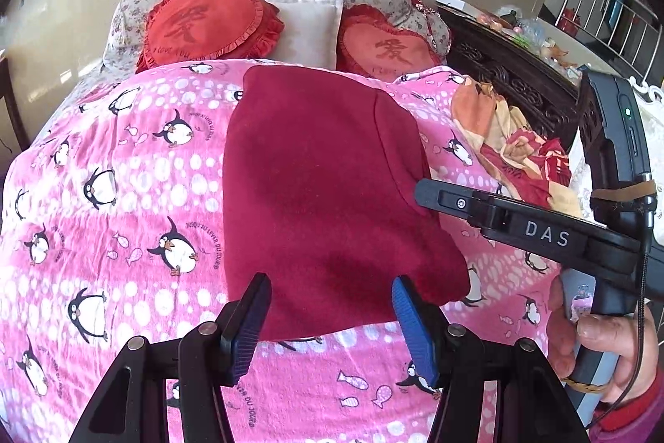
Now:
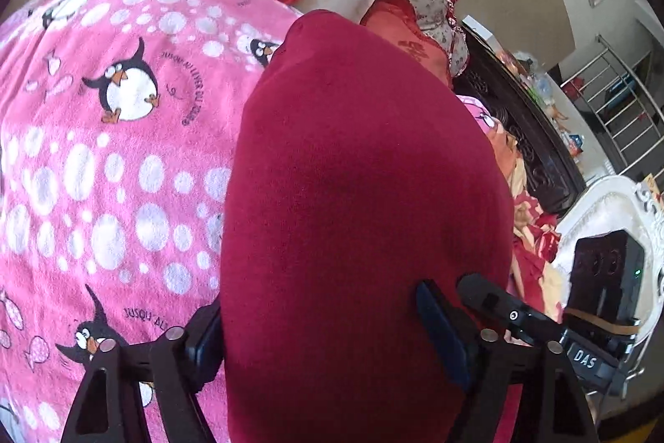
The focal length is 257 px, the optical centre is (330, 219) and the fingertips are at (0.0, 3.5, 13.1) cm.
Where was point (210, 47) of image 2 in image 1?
[211, 104]
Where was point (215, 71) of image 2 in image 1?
[217, 114]
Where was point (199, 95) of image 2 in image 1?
[211, 127]
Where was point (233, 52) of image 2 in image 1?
[225, 102]
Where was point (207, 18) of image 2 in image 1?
[206, 89]
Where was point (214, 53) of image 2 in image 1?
[214, 106]
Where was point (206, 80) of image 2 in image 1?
[213, 119]
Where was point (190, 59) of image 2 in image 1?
[203, 112]
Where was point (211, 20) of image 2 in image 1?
[208, 89]
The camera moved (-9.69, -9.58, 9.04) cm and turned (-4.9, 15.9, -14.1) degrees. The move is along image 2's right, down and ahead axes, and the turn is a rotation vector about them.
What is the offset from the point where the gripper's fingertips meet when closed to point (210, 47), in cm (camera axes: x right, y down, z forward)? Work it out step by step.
In image 1: (211, 104)
Lens distortion: too large to triangulate
Depth by eye: about 12.2 cm
Right of the camera: about -7.5 cm
Down from the camera: about -10.7 cm
From the fingertips = (right, down, depth) - fingertips = (-7.5, -10.7, 12.2) - (0.0, 3.5, 13.1) = (-7.5, -14.2, -0.9) cm
Would closing now pinch that exact spot? no
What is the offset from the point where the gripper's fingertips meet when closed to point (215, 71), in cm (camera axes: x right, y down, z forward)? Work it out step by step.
In image 1: (217, 114)
Lens distortion: too large to triangulate
Depth by eye: about 12.1 cm
Right of the camera: about -6.7 cm
Down from the camera: about -8.6 cm
From the fingertips = (right, down, depth) - fingertips = (-6.7, -8.6, 12.1) - (0.0, 3.5, 13.1) = (-6.7, -12.1, -1.0) cm
Would closing now pinch that exact spot? no
